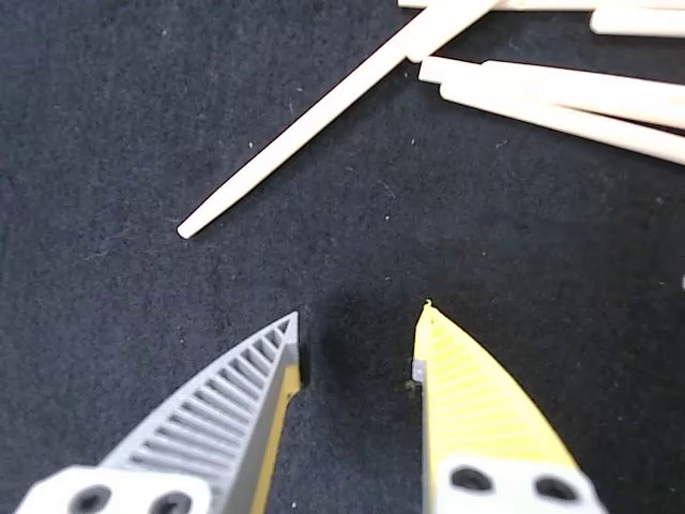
From where this photo was taken, how far away is the point at column 644, row 102?
=> Looks like 11.2 centimetres.
From where the camera is, is the point at column 666, row 147 the more distant one compared to the point at column 142, row 233?
=> nope
What's the camera depth reading for the point at column 47, row 225?
=> The camera is 13.9 centimetres from the point at column 47, row 225.
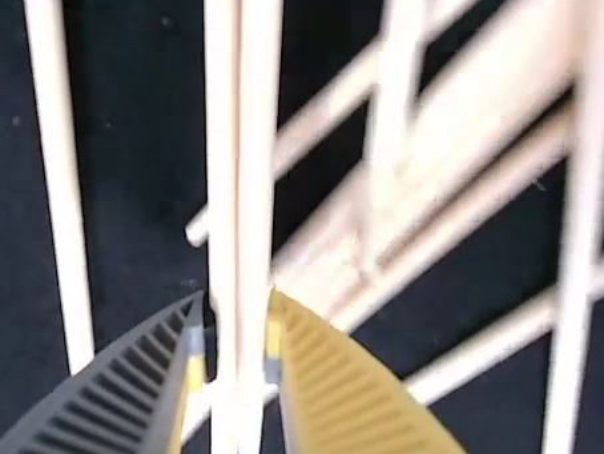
From where this photo was taken, how far away is the point at column 528, row 148?
=> Looks like 13.0 centimetres.
From where the camera is, is the point at column 591, row 208 the more distant one compared to the point at column 176, row 43?
=> yep
What's the camera depth reading for the point at column 496, row 425?
=> The camera is 17.4 centimetres from the point at column 496, row 425.
